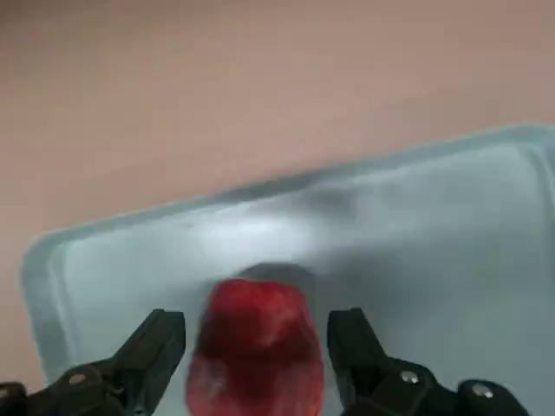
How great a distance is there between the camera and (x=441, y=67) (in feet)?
0.648

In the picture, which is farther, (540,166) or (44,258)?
(44,258)

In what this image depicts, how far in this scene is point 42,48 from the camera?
0.225 meters

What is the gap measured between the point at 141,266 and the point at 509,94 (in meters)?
0.254

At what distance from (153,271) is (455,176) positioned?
202 millimetres

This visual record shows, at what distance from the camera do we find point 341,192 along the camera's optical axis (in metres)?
0.209

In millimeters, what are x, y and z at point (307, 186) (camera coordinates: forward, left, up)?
(211, -17, 16)

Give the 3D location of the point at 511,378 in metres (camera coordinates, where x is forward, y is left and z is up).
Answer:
(0.205, -0.142, -0.103)

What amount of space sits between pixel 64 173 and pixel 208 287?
0.416ft

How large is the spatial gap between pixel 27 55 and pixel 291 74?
0.595 ft

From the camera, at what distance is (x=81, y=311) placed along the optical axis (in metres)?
0.235

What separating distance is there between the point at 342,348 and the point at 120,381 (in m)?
0.068

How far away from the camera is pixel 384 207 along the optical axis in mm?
206

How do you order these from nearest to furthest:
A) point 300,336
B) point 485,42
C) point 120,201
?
1. point 300,336
2. point 485,42
3. point 120,201

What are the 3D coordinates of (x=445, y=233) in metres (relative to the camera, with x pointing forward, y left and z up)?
(0.203, -0.101, -0.013)

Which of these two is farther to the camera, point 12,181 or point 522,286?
point 12,181

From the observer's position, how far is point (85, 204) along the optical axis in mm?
229

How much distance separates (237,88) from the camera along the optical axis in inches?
8.35

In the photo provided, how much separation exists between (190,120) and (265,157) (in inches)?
2.17

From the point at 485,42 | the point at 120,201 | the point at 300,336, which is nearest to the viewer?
the point at 300,336

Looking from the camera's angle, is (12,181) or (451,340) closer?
(451,340)

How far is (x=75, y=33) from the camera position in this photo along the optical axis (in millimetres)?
222

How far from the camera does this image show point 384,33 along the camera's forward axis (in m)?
0.200
